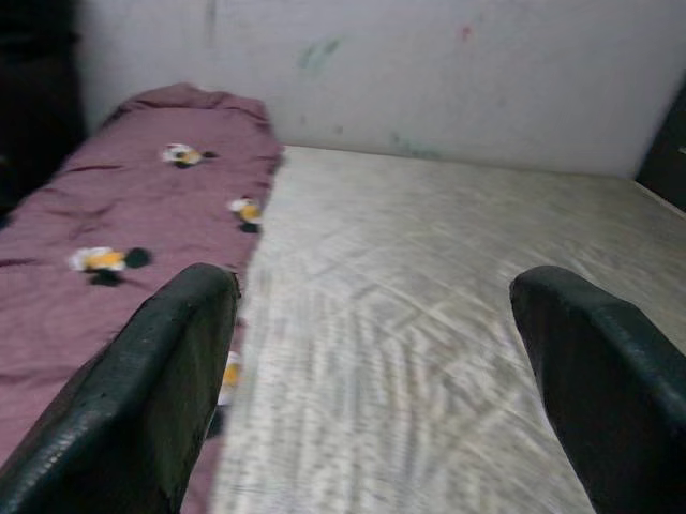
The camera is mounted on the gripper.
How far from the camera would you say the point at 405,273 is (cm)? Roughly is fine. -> 85 cm
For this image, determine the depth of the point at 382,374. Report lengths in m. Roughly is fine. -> 0.63 m
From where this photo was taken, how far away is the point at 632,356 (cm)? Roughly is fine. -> 7 cm
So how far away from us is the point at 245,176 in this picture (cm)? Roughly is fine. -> 107 cm
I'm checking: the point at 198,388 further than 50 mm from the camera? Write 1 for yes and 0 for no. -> 1
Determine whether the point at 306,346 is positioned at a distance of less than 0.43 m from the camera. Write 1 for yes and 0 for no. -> 0
